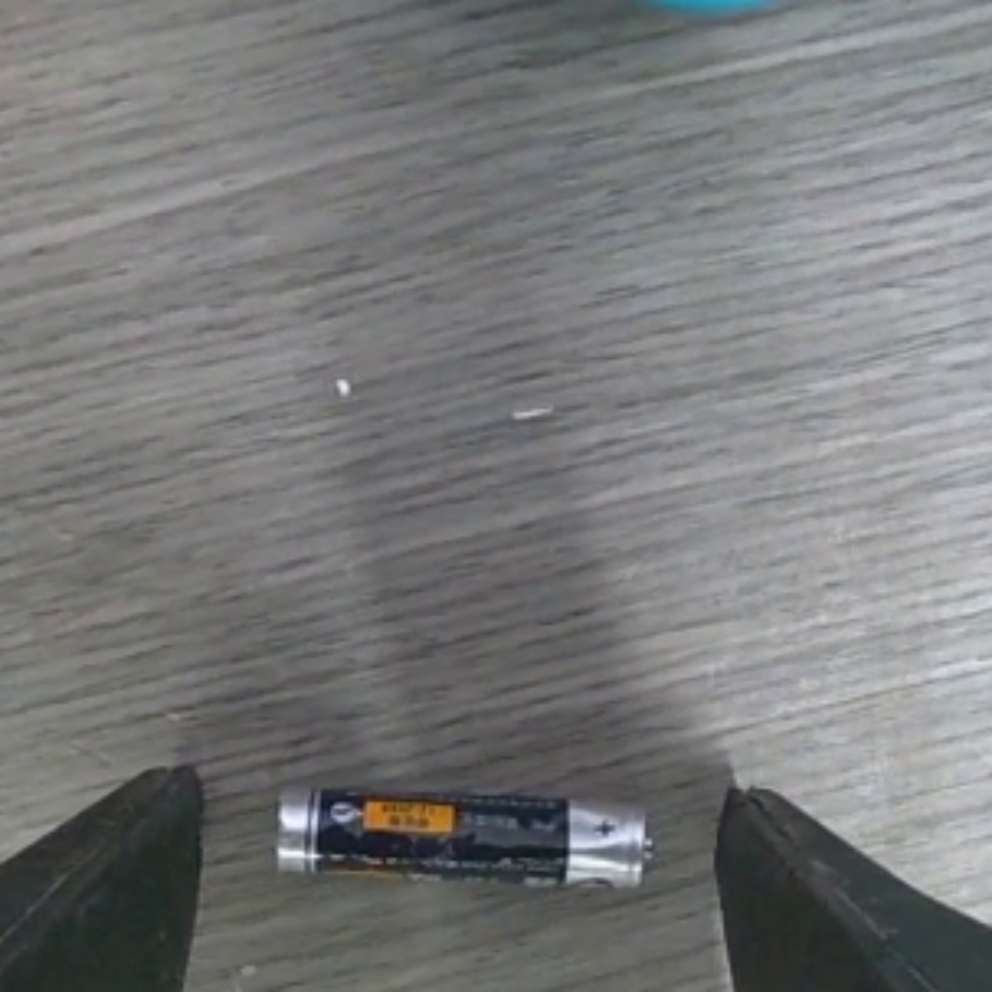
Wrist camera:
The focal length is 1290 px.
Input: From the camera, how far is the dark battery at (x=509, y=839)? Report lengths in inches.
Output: 5.7in
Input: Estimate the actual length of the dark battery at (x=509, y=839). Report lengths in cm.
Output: 4.2cm
